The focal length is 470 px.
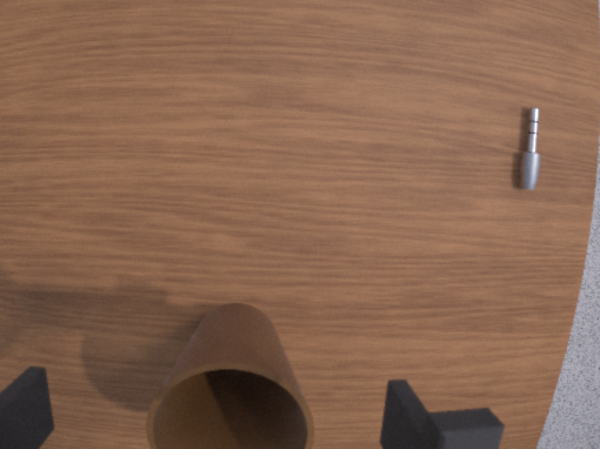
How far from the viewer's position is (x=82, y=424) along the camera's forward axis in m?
0.29

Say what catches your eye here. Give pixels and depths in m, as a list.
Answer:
- plug (528, 157): 0.275 m
- cup (231, 405): 0.256 m

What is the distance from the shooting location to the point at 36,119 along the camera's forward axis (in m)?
0.25

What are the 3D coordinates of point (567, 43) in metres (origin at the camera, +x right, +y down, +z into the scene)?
(0.188, -0.127, 0.277)

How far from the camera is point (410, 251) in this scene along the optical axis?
289mm

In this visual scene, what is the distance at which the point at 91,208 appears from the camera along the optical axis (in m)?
0.26

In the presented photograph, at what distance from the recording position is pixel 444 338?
0.991 ft

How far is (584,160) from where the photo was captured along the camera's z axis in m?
0.29

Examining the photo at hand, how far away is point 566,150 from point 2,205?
0.38m

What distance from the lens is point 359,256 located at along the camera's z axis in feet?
0.94

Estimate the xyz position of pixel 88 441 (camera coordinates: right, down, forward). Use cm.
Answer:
(-15.1, 15.7, 29.0)

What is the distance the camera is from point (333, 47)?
0.864ft
